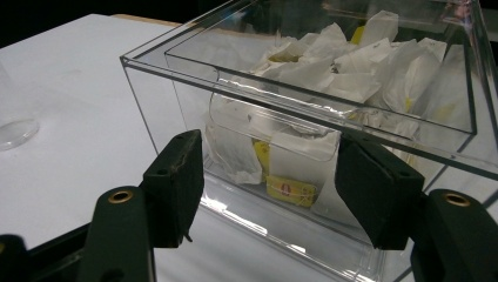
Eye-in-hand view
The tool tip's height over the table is 8.5 cm.
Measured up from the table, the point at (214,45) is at 9.2 cm.
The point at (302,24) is 7.0 cm above the table.
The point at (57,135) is 0.0 cm above the table.
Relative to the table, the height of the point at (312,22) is 7.3 cm.
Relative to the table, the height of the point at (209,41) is 9.7 cm.
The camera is 16.9 cm above the table.
